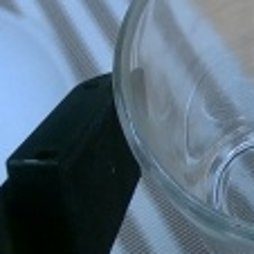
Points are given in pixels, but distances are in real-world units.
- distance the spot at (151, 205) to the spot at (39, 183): 17.1 cm
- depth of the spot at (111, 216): 9.1 cm
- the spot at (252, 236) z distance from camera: 6.7 cm
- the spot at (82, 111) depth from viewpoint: 8.8 cm
